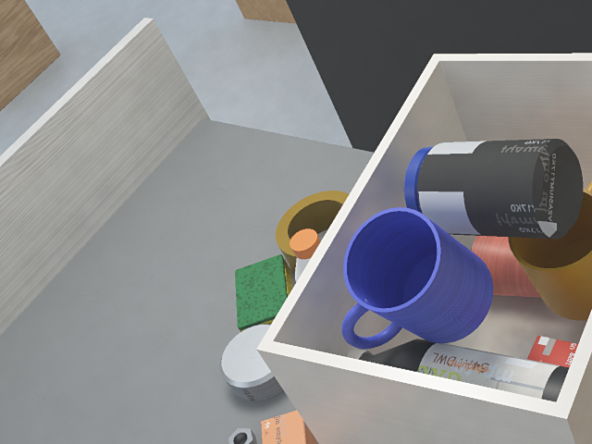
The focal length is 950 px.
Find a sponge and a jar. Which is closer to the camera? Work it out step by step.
Sponge: pixel (262, 291), depth: about 110.3 cm
Jar: pixel (497, 187), depth: about 78.6 cm
Comparison: 78.6 < 110.3
Answer: jar
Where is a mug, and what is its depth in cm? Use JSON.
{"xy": [403, 269], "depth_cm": 82.1}
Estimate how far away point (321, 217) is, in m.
1.17
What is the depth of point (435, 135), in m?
0.97
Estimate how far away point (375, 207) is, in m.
0.88
